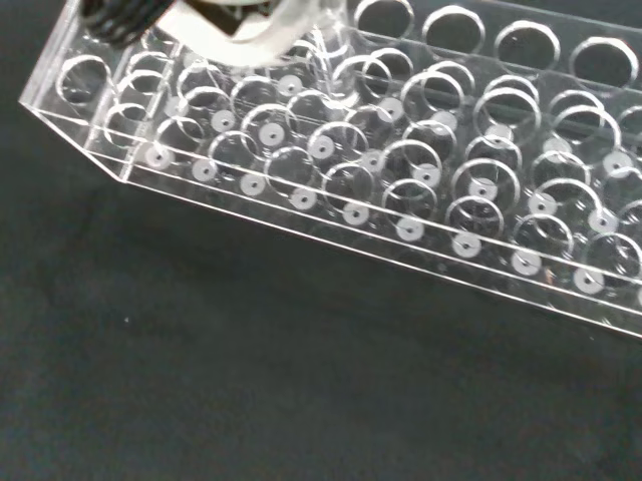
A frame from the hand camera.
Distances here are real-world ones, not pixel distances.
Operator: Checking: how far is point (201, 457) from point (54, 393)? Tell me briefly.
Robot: About 2.7 inches apart.
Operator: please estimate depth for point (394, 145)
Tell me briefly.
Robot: Roughly 10.5 inches.
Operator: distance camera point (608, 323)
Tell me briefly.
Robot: 9.4 inches.
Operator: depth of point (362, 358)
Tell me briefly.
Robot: I'd say 9.7 inches.
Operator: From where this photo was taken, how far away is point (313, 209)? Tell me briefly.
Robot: It's 10.4 inches away.
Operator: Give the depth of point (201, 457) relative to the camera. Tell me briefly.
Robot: Looks like 9.6 inches.
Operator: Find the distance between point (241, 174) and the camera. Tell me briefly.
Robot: About 10.8 inches.
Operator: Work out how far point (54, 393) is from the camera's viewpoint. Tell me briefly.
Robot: I'd say 10.2 inches.
